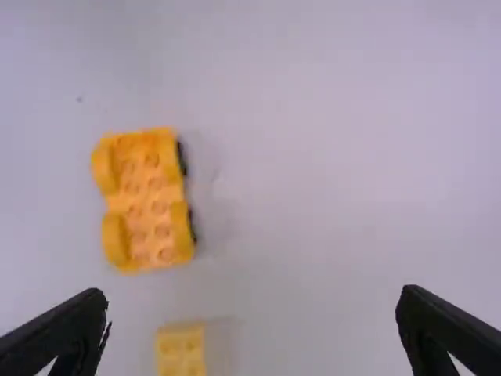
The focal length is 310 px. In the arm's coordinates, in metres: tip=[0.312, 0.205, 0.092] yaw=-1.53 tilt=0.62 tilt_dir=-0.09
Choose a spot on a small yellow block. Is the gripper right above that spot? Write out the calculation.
Small yellow block: pixel (180, 344)
Going straight down, the gripper lands at: (239, 268)
Offset right in the picture ≈ -0.038 m
Offset up in the picture ≈ -0.044 m
Picture right, in the arm's axes = (cos(yaw), sin(yaw)) = (cos(-1.53), sin(-1.53)) = (0.041, -0.999)
Picture up, in the arm's axes = (-sin(yaw), cos(yaw)) = (0.999, 0.041)
Move = offset right × picture right + offset up × picture up = -0.038 × (0.041, -0.999) + (-0.044) × (0.999, 0.041) = (-0.046, 0.036) m
New position = tip + move = (0.312, 0.205) + (-0.046, 0.036) = (0.266, 0.241) m
Length of the move = √((-0.046)² + 0.036²) = 0.058 m
Lined up (within 0.02 m)? 0.058 ≥ 0.02, so no
